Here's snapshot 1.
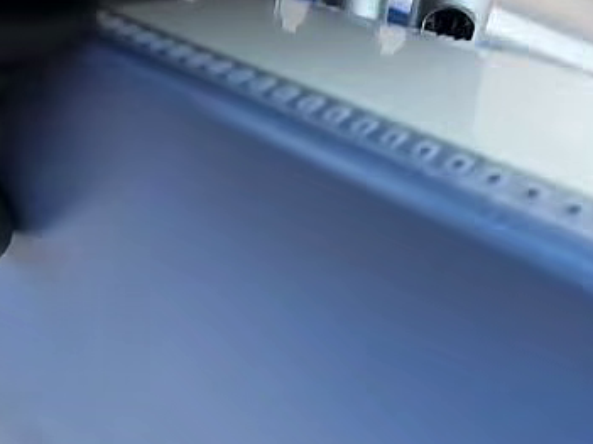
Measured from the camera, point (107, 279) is 9 centimetres away.
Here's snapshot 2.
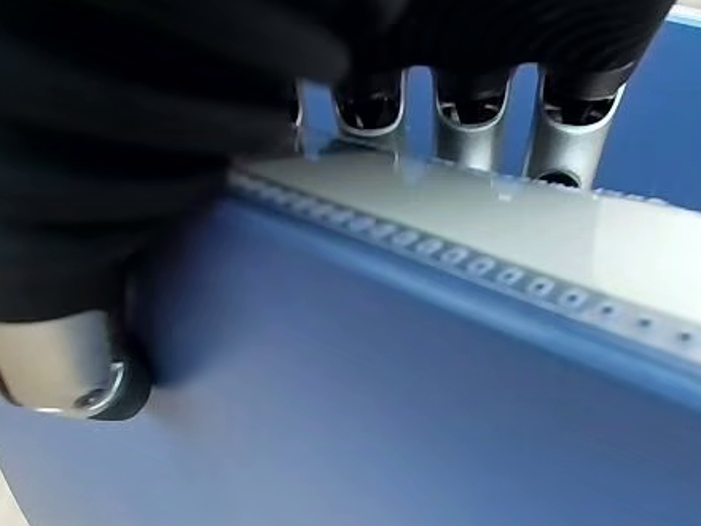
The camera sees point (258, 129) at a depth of 7 centimetres.
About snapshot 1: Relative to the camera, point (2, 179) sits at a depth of 9 centimetres.
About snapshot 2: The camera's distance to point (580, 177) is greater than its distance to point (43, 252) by 5 centimetres.
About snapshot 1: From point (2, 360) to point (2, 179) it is 6 centimetres.
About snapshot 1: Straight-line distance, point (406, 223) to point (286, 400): 4 centimetres.
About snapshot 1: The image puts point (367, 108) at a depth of 6 centimetres.
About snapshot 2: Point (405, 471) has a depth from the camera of 8 centimetres.
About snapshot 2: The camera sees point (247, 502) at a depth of 10 centimetres.
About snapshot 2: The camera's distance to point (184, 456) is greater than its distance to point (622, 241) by 5 centimetres.
